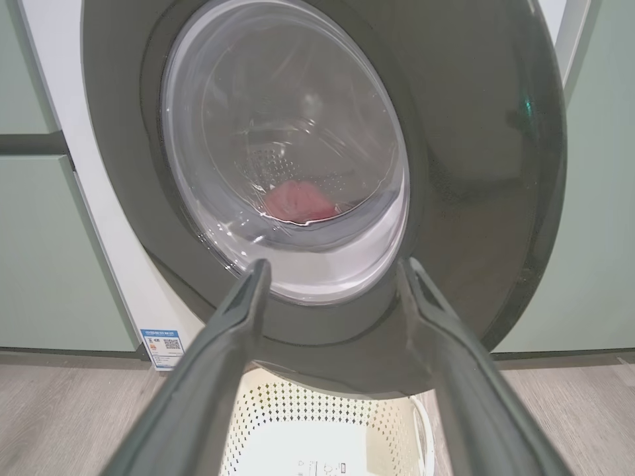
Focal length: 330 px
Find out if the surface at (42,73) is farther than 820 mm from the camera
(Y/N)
N

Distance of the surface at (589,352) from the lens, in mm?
Around 677 mm

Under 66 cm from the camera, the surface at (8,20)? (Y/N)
Y

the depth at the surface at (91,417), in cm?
Around 65.6 cm

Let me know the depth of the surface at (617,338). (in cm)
Around 60.0 cm

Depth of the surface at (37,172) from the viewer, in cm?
Around 44.9 cm

